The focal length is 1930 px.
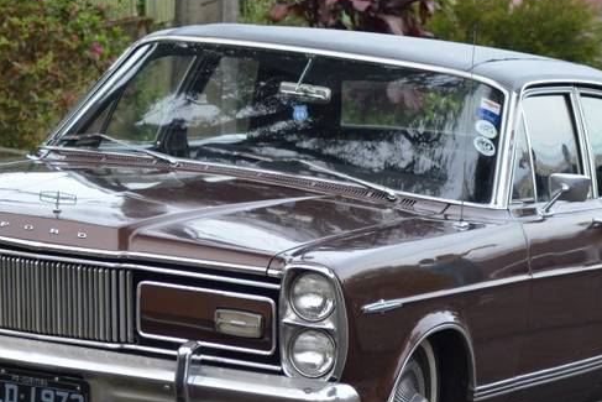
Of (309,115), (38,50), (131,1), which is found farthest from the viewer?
(131,1)

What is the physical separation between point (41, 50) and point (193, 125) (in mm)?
8169

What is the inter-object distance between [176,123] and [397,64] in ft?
2.98

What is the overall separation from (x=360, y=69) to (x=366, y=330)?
165 cm

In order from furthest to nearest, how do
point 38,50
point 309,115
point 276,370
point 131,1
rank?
point 131,1 > point 38,50 > point 309,115 > point 276,370

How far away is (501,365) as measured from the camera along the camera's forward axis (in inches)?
273

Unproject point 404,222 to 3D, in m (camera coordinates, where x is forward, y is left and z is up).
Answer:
(6.73, -0.36, -0.07)

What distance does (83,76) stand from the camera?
15.8m

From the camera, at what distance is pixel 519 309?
7011 millimetres

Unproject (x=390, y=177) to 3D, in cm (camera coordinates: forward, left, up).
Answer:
(717, -33, 9)

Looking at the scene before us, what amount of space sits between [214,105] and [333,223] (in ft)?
4.30

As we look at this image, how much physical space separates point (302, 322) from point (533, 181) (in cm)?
177

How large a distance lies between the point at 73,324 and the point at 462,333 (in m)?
1.35

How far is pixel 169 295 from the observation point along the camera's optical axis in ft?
19.9

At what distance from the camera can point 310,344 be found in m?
5.97

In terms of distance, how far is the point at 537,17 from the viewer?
18336 mm

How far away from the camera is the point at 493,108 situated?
24.1ft

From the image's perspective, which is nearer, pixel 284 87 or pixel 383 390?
pixel 383 390

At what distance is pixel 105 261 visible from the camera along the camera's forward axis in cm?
610

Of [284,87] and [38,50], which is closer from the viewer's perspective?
[284,87]

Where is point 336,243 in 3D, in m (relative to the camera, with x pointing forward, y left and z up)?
(6.16, -0.11, -0.13)

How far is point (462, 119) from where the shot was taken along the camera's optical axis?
729 cm

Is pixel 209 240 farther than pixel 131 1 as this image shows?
No
